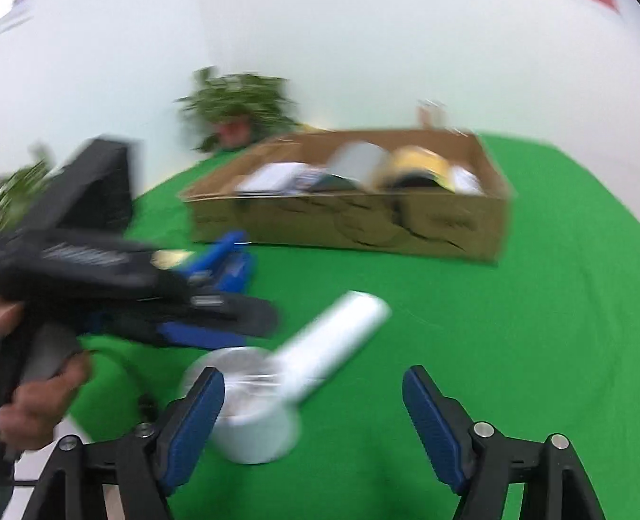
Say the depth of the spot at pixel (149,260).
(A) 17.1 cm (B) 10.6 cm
(B)
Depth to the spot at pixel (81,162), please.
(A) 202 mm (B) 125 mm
(B)
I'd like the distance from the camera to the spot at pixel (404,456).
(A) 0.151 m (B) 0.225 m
(A)
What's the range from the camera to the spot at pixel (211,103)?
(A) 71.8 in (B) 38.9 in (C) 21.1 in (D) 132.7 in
(B)
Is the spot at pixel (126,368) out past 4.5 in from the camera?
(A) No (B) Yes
(B)
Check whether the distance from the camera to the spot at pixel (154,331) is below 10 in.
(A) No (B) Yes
(B)
